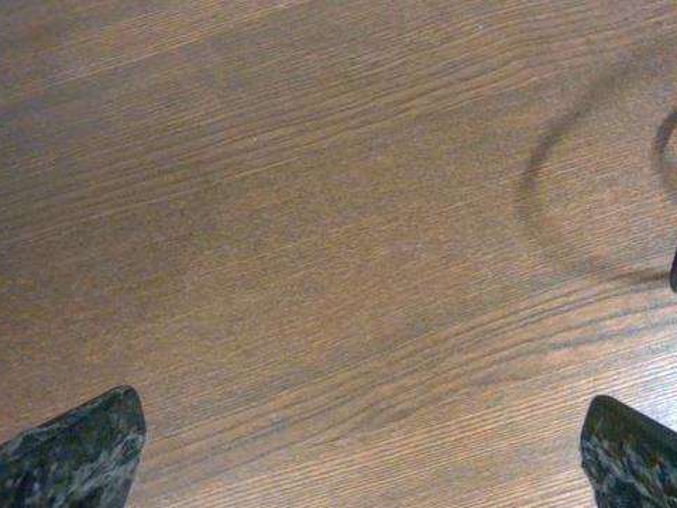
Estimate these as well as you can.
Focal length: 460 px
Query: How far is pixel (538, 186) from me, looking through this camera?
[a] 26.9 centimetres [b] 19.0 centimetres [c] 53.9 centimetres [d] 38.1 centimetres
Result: [a]
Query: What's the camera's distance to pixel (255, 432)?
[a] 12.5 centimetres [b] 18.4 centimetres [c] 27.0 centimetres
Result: [c]
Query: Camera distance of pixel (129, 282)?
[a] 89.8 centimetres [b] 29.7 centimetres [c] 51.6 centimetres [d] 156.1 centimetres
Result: [b]
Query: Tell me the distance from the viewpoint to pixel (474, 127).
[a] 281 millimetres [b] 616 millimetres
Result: [a]
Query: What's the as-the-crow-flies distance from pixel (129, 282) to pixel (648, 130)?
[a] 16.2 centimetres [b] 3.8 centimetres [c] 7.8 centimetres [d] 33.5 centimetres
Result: [d]
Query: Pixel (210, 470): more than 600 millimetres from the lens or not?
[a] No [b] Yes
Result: [a]
